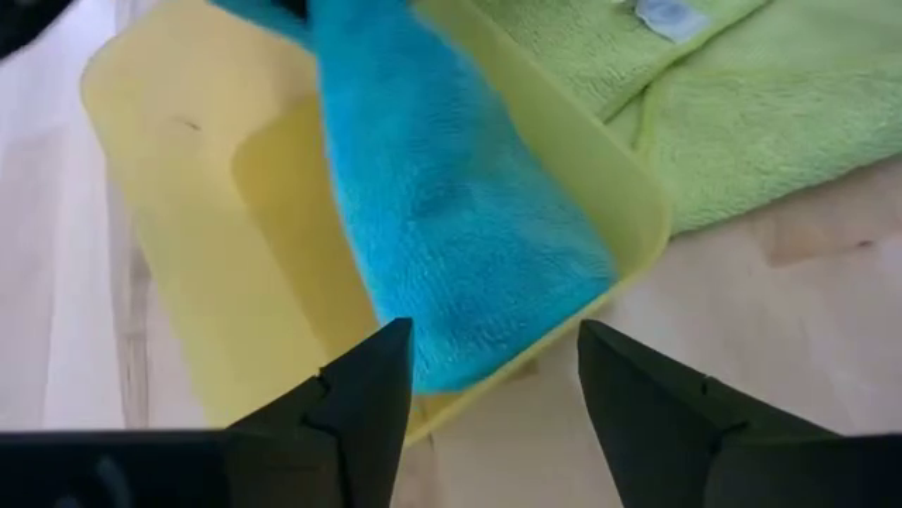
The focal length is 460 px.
Tell me the coordinates of the small white tag in the camera's frame of reference, where the axes are x right, y down, z forward, in meters.
Answer:
(0.093, -0.098, 0.187)
